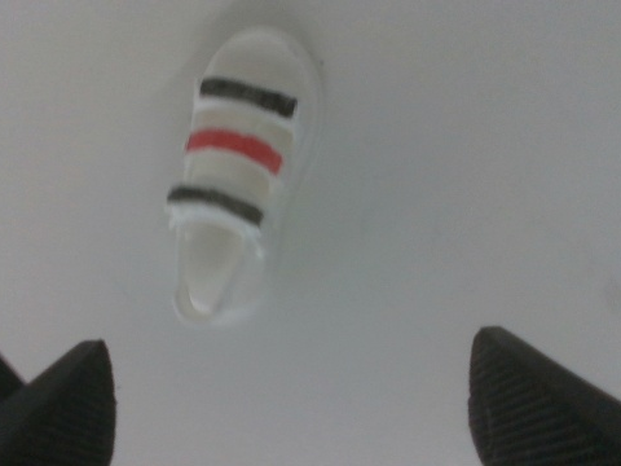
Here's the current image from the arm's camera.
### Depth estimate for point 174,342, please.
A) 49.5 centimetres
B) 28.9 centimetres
B) 28.9 centimetres

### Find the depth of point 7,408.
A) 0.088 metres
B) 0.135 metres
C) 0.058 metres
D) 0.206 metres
A) 0.088 metres

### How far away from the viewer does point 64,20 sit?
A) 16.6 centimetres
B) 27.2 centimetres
B) 27.2 centimetres

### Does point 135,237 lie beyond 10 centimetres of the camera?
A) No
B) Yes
B) Yes

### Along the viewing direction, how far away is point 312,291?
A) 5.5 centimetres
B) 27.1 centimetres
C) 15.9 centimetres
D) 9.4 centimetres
B) 27.1 centimetres

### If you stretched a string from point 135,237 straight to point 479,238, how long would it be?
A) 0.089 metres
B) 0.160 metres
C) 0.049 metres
B) 0.160 metres

